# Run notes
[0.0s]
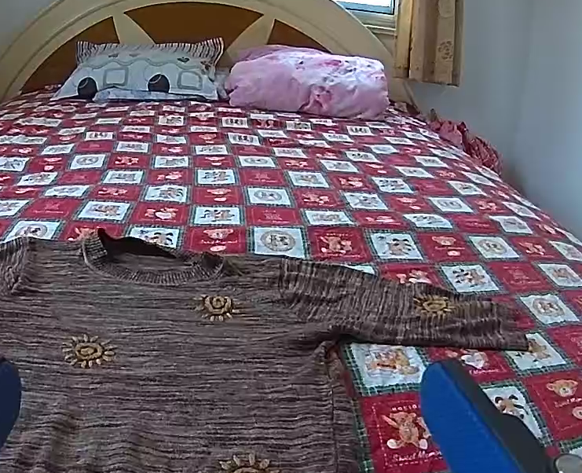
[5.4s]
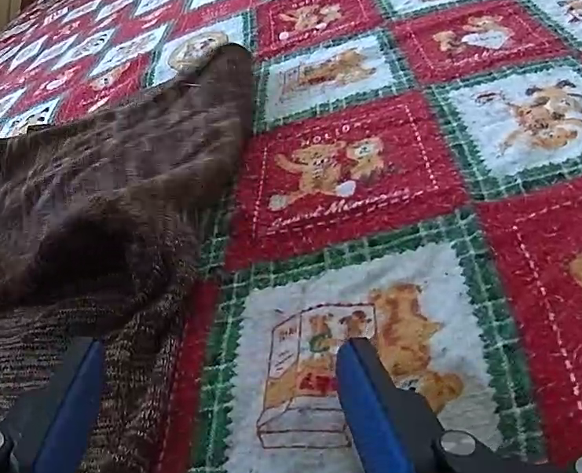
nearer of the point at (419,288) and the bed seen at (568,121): The point at (419,288).
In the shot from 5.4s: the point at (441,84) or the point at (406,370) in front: The point at (406,370).
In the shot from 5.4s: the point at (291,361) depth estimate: 133 millimetres.
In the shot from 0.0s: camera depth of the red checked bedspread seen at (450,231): 827 millimetres.
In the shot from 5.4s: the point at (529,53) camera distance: 222 millimetres.
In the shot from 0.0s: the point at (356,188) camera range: 971 millimetres.
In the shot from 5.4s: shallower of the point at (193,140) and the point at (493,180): The point at (493,180).
